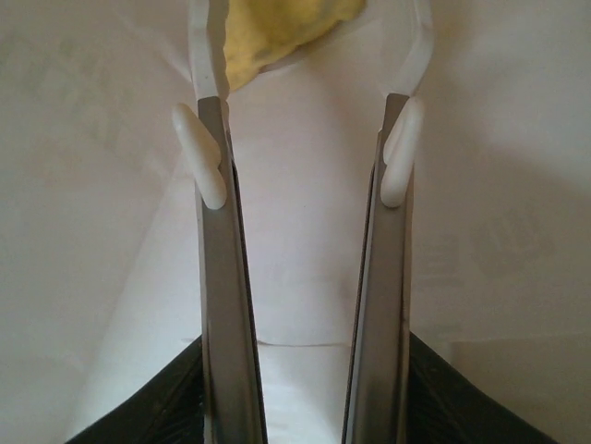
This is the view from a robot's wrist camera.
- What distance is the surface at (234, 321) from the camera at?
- Approx. 3.0 in
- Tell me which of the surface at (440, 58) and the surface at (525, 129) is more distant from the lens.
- The surface at (440, 58)
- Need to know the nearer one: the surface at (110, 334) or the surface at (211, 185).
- The surface at (211, 185)
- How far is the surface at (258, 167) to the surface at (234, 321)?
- Approx. 6.6 in
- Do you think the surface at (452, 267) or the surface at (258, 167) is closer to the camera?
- The surface at (452, 267)
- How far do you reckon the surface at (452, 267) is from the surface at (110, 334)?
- Approx. 10.0 in
